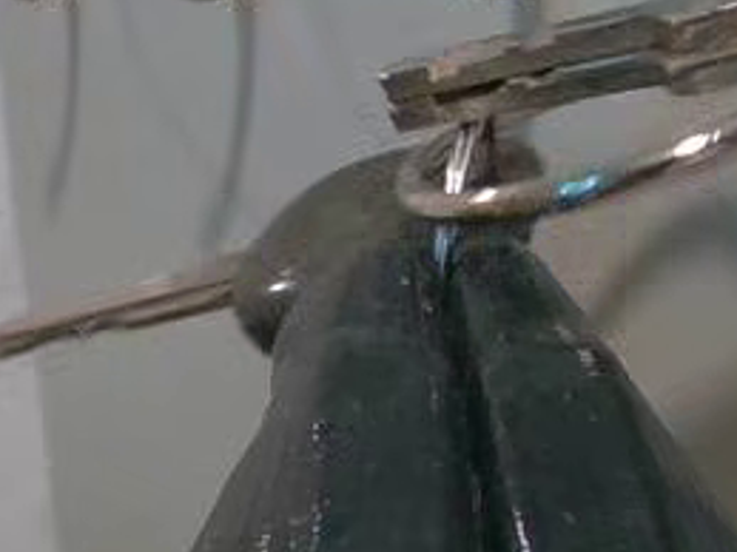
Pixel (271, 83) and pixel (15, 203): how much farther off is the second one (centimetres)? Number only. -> 8.9
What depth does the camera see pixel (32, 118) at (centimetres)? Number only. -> 24.7
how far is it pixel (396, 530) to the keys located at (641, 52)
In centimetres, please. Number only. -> 5.6
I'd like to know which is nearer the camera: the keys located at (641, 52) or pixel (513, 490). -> pixel (513, 490)
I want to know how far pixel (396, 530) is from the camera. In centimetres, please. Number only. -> 6.3
